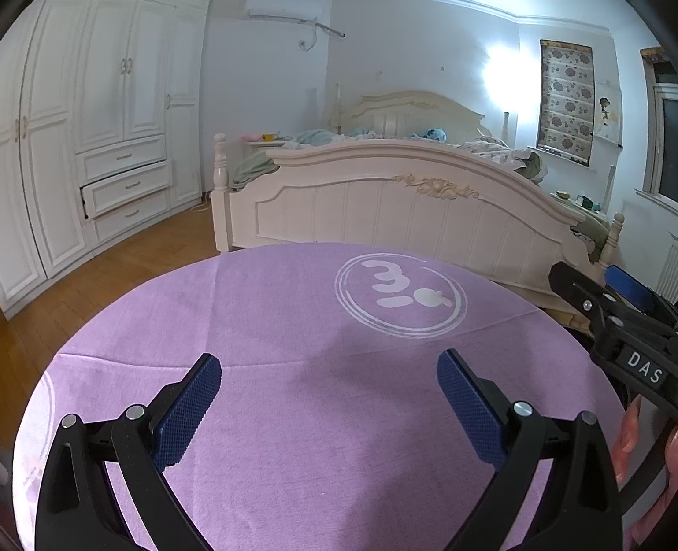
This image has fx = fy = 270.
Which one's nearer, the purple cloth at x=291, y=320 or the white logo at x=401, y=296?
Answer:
purple cloth
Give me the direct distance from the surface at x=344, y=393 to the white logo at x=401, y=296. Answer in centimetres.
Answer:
14
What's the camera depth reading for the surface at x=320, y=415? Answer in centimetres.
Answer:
16
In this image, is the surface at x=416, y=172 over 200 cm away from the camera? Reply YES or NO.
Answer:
NO.
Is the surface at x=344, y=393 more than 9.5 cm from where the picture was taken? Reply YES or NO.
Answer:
YES.
